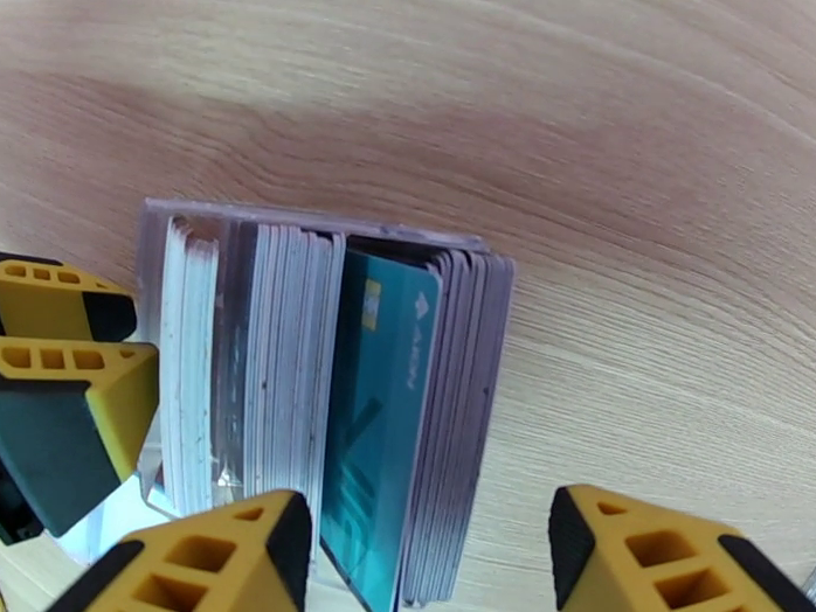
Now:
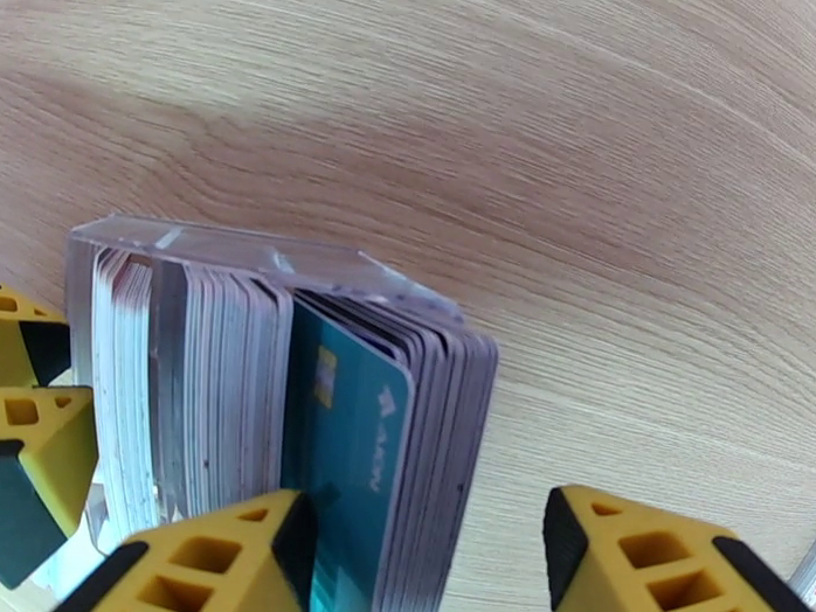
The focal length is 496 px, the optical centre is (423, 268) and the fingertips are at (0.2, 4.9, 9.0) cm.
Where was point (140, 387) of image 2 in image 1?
[206, 327]
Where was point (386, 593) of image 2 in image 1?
[420, 500]
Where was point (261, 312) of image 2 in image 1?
[319, 246]
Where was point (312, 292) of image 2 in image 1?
[362, 236]
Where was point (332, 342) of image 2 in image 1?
[377, 273]
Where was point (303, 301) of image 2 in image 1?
[353, 247]
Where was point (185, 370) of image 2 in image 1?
[251, 299]
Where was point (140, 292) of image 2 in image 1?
[211, 244]
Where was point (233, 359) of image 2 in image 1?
[294, 286]
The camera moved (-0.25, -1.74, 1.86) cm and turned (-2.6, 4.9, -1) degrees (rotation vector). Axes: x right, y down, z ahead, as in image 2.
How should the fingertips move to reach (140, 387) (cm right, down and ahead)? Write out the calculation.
Same point in image 1: (206, 327)
Lens distortion: too large to triangulate
Depth by eye ~ 9.4 cm
Right of the camera ~ -6.3 cm
Down from the camera ~ 2.6 cm
From the fingertips = (right, down, depth) - fingertips = (-6.3, 2.6, 9.4) - (0.2, 4.9, 9.0) = (-6.5, -2.3, 0.4) cm
Is that point where the fingertips would close? no
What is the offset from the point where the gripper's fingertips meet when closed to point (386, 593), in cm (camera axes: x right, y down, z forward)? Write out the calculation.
Same point in image 1: (420, 500)
Lens distortion: too large to triangulate
Depth by eye ~ 7.4 cm
Right of the camera ~ -0.7 cm
Down from the camera ~ 5.9 cm
From the fingertips = (right, down, depth) - fingertips = (-0.7, 5.9, 7.4) - (0.2, 4.9, 9.0) = (-0.9, 1.0, -1.6) cm
Is that point where the fingertips would close? yes
